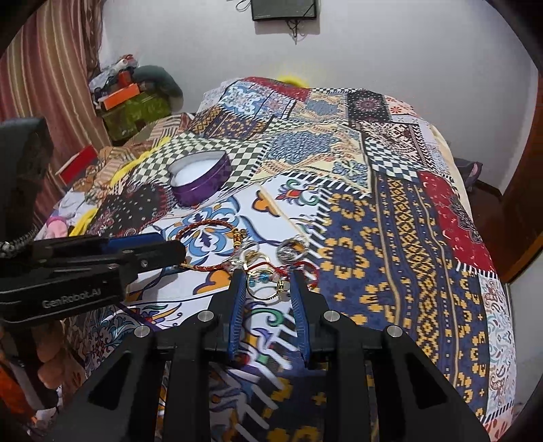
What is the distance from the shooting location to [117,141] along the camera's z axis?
4.444ft

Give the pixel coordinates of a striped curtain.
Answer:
(51, 68)

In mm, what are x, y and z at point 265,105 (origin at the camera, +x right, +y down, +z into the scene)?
(2, -344, 538)

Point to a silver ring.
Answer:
(288, 251)

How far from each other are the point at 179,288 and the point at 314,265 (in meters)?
0.097

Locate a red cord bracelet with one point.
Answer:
(307, 268)

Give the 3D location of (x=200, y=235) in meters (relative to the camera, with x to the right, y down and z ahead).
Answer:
(-0.057, 0.009, 0.179)

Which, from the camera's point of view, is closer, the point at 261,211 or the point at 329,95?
the point at 261,211

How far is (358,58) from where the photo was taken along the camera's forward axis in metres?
0.885

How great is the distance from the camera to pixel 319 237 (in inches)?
6.54

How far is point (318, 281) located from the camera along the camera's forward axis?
0.441 feet

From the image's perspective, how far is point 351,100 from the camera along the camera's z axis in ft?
1.978

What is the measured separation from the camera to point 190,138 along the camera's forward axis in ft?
1.446

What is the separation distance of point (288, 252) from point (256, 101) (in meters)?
0.538

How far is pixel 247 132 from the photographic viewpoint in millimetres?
468

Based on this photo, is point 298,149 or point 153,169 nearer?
point 298,149

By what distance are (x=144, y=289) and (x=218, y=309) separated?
0.082 metres

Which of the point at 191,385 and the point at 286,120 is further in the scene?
the point at 286,120

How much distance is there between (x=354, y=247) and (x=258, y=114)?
19.13 inches

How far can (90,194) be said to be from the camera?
588mm
